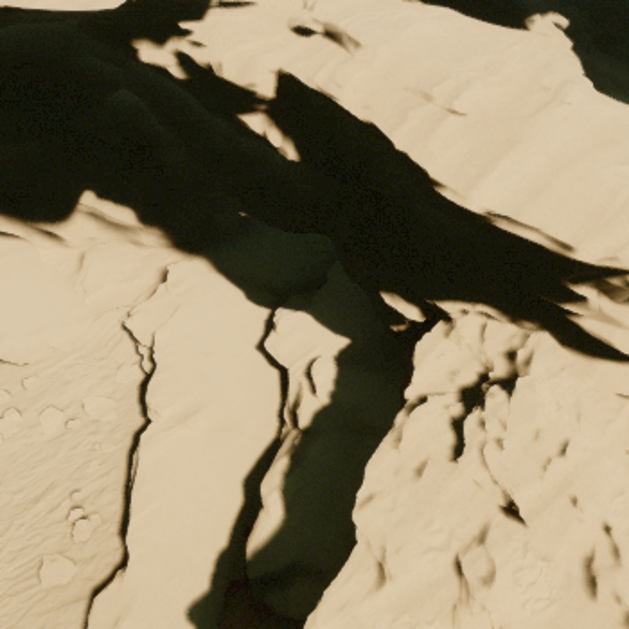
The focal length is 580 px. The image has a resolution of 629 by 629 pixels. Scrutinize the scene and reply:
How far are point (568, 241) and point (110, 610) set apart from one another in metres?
12.0

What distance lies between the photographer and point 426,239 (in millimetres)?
13184

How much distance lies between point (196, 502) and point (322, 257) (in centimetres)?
1004

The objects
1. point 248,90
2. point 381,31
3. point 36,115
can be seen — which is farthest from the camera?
point 36,115

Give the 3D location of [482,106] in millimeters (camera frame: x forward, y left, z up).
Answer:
(10612, -3322, 4097)

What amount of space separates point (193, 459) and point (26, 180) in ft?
41.4

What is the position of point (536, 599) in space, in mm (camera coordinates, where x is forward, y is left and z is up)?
(9132, -3471, -4326)

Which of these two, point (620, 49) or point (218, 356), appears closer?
point (620, 49)

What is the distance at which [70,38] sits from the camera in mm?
13943

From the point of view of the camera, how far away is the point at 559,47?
11898mm

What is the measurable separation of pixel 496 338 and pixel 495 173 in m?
4.15

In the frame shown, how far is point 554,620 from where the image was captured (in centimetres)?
896

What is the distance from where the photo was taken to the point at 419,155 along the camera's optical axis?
1024 centimetres

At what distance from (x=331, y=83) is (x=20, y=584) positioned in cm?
1316

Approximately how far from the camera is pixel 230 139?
16.1 m

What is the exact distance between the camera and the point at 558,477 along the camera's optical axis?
10024 mm

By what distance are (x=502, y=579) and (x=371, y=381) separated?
7614mm

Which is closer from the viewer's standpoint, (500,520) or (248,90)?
(500,520)

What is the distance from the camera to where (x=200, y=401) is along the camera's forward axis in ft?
56.5

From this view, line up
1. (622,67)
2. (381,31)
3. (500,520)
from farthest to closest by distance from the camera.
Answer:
(622,67)
(381,31)
(500,520)

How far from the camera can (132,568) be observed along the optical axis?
546 inches

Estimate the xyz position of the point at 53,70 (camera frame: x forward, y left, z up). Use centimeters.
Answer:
(1618, 721, 687)

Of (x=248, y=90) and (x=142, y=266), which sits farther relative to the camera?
(x=142, y=266)
